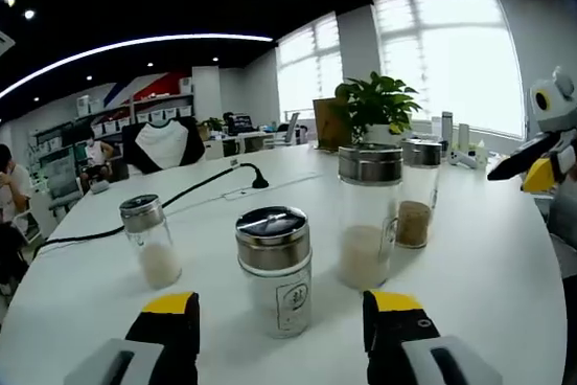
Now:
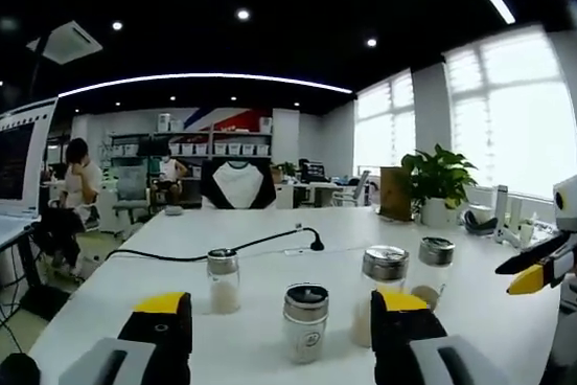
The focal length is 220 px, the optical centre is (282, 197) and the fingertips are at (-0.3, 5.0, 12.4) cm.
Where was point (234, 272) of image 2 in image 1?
[158, 225]
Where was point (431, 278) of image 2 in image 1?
[422, 184]
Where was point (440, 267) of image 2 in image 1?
[429, 168]
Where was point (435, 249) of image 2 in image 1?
[420, 146]
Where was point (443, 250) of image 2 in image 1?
[429, 146]
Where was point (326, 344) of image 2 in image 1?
[314, 297]
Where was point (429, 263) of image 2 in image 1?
[416, 164]
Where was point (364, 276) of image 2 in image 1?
[342, 186]
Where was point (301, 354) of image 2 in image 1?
[285, 322]
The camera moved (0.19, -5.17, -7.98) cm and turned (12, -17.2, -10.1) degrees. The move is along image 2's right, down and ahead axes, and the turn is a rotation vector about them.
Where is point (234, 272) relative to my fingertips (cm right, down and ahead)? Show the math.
In image 1: (158, 225)
Lens distortion: too large to triangulate
Estimated depth: about 27.9 cm
Right of the camera: about -6.6 cm
Down from the camera: about 10.1 cm
Offset = (right, down, depth) - fingertips = (-6.6, 10.1, 27.9) - (-0.3, 5.0, 12.4) = (-6.3, 5.1, 15.5) cm
Would the fingertips close on that exact spot? no
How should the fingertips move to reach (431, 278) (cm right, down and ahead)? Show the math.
In image 1: (422, 184)
Lens distortion: too large to triangulate
Estimated depth: about 22.4 cm
Right of the camera: about 19.3 cm
Down from the camera: about 10.6 cm
Offset = (right, down, depth) - fingertips = (19.3, 10.6, 22.4) - (-0.3, 5.0, 12.4) = (19.6, 5.6, 10.0) cm
Would the fingertips close on that exact spot? no
